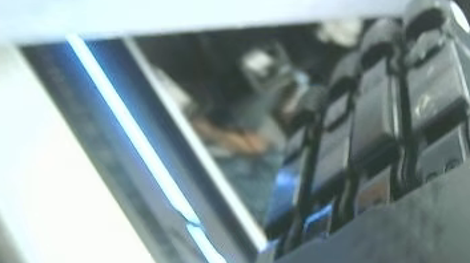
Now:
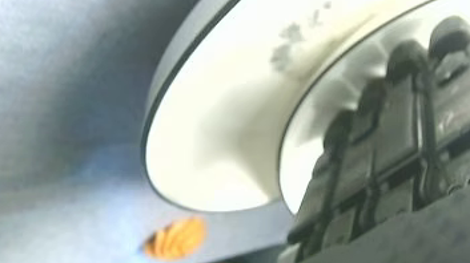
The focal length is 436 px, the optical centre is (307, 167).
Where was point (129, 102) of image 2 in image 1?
out of view
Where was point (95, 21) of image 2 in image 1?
out of view
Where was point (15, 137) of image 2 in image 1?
out of view
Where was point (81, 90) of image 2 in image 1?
out of view
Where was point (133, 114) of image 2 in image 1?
out of view
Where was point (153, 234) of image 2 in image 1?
out of view
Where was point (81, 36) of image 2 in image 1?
out of view
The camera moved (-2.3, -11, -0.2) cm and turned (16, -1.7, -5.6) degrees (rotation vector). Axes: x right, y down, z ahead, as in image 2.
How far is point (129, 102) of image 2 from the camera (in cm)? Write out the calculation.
In image 1: out of view, so can't triangulate
Estimated depth ~ 15.9 cm
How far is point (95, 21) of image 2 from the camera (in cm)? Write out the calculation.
In image 1: out of view, so can't triangulate
Estimated depth ~ 12.2 cm
